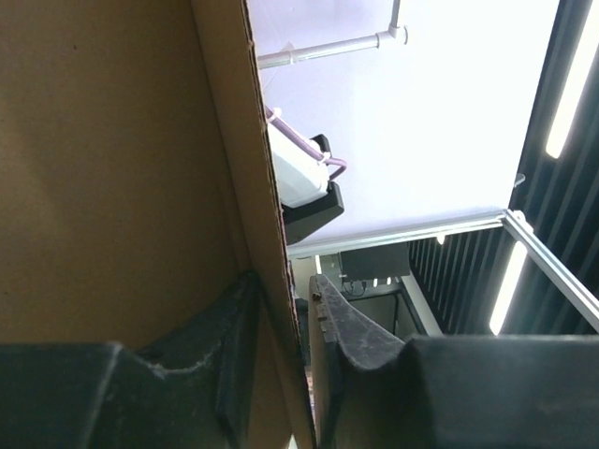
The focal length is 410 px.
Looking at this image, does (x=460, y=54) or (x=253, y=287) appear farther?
(x=460, y=54)

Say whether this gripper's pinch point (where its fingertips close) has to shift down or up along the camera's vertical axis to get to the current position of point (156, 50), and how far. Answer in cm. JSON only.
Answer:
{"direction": "up", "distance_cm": 7.4}

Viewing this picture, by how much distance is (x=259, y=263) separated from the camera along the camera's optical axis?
0.142 metres

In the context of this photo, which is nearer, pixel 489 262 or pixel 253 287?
pixel 253 287

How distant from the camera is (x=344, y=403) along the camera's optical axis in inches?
2.56

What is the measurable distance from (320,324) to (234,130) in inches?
2.76

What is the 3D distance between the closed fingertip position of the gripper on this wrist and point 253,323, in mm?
24

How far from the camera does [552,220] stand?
2423 mm

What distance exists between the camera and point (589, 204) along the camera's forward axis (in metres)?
2.209

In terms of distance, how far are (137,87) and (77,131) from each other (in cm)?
2.3

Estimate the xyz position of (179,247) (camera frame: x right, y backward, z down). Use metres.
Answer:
(-0.041, -0.137, 0.008)

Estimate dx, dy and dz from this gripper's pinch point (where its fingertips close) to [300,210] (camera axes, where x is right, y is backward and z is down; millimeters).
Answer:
(8, -282, -34)

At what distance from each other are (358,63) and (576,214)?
208.1cm

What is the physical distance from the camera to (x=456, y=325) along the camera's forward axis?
127.75 inches

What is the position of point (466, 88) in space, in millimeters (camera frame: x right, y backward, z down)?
(350, -857, -286)

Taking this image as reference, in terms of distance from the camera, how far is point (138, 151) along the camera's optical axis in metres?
0.126

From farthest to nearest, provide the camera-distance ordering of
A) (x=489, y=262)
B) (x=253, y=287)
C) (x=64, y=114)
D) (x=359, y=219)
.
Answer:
1. (x=489, y=262)
2. (x=359, y=219)
3. (x=253, y=287)
4. (x=64, y=114)

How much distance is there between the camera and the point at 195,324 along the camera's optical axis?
90 millimetres

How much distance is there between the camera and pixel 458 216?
104.3 cm

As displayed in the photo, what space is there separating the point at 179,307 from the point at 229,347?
56 millimetres

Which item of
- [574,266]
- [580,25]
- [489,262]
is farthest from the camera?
[489,262]

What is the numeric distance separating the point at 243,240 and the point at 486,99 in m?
0.882

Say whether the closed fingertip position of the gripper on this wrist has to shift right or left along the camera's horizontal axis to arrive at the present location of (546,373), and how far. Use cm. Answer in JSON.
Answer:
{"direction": "right", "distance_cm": 2.6}

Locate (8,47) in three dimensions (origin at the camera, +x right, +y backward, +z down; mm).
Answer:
(-76, -102, -46)

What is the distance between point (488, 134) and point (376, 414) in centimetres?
98.7

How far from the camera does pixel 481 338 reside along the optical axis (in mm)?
35
